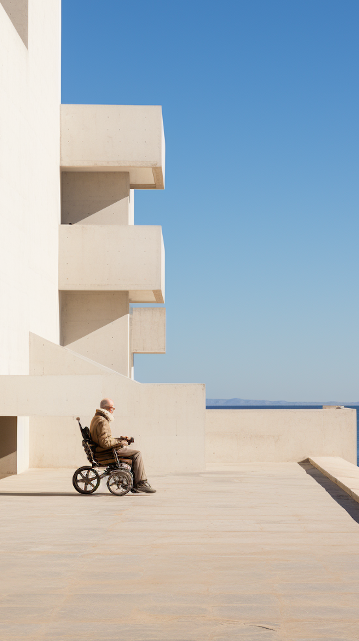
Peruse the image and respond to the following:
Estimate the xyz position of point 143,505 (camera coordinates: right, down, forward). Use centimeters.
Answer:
(-47, 241, 1233)

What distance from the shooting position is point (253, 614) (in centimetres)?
597

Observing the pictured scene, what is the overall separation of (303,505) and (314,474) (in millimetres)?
5762

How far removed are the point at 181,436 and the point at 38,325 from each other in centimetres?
440

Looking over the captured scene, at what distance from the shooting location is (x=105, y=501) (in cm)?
1286

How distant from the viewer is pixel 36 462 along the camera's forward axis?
20243 millimetres

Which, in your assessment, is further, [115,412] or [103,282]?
[103,282]

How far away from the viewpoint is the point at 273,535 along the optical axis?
9518 millimetres

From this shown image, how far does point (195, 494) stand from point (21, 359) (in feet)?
19.2

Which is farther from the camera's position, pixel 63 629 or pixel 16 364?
pixel 16 364

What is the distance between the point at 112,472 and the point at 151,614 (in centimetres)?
728

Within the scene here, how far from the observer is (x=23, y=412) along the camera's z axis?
15.2m

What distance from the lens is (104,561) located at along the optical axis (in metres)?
7.98

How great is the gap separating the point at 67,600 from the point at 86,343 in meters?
18.3

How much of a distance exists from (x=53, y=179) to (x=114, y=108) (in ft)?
9.35

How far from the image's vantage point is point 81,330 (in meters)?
24.6

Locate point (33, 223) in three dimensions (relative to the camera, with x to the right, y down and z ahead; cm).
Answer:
(-312, -207, 1968)

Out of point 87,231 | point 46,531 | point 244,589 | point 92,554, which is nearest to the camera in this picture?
point 244,589

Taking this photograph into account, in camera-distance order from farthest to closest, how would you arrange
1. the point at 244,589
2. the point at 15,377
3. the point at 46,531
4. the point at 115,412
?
the point at 115,412, the point at 15,377, the point at 46,531, the point at 244,589

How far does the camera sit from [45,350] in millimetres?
19404

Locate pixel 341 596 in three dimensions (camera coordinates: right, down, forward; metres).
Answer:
(1.10, 1.87, 6.47)

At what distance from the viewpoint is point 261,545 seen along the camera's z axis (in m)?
8.85

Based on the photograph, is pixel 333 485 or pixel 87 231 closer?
pixel 333 485
